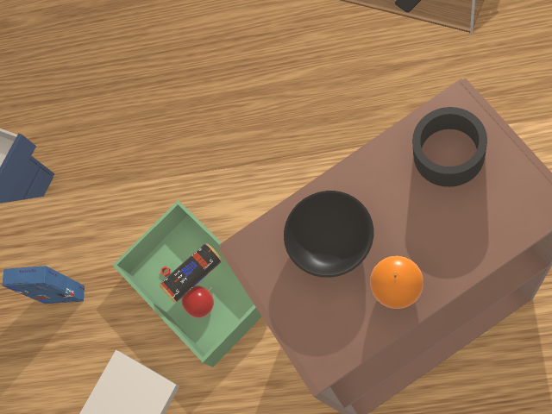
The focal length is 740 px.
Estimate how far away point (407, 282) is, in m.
0.917
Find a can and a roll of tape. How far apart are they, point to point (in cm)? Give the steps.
Can: at (191, 272), depth ≈ 153.1 cm
Roll of tape: at (449, 122), depth ≈ 101.6 cm
Difference across the image ≈ 48.5 cm
Depth difference = 153.1 - 101.6 = 51.5 cm
Straight-line distance = √(difference across the image² + depth difference²) = √(48.5² + 51.5²) = 70.7 cm
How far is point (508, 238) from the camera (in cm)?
96.9
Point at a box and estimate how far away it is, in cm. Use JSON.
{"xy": [43, 285], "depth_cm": 152.0}
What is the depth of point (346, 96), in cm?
264.9
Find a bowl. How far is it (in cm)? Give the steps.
Position in the image: (329, 234)
Edge pixels: (296, 265), (360, 202)
Apparent size = √((360 - 296)² + (265 - 202)²) = 90 px
Real size ≈ 12.1 cm
Depth = focal length · real size / apparent size = 740 · 12.1 / 90 = 99.5 cm
